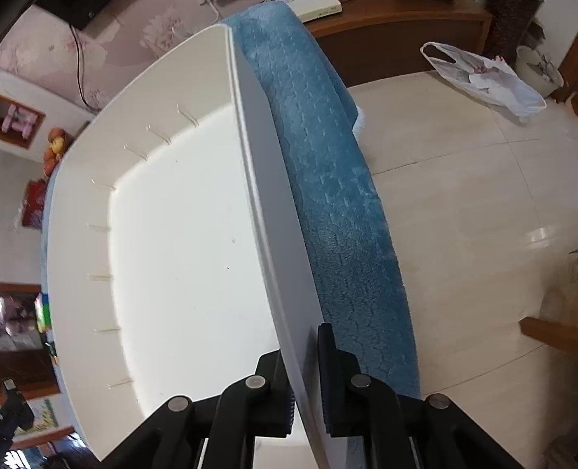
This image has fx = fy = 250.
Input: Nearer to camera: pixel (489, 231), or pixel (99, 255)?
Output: Pixel (99, 255).
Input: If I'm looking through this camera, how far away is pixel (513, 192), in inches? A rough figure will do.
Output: Around 25 inches.
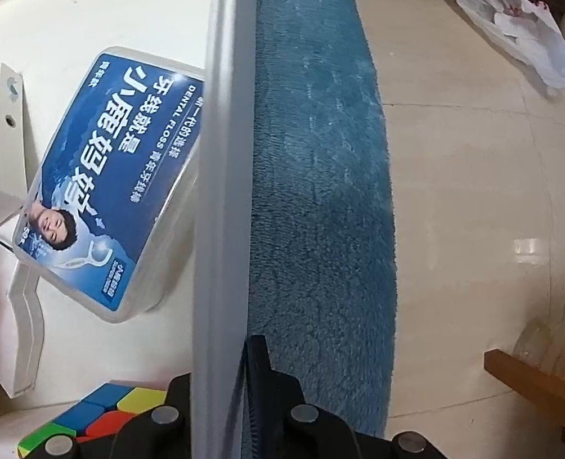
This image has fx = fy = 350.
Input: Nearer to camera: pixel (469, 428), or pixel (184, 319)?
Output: Pixel (184, 319).
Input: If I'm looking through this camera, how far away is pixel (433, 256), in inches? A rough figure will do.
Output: Around 31 inches.
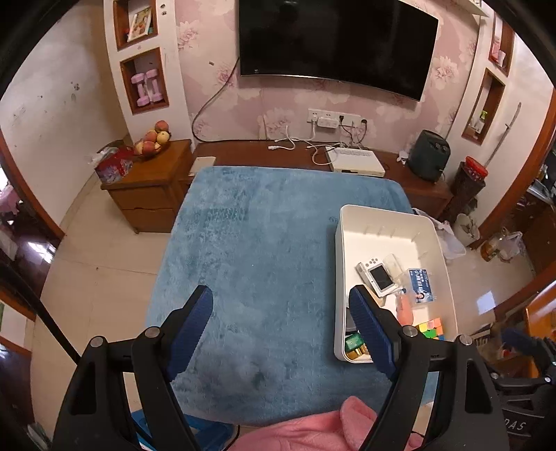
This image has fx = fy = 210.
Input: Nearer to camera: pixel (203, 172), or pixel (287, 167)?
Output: Pixel (203, 172).
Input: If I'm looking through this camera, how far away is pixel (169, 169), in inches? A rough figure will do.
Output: Around 37 inches.
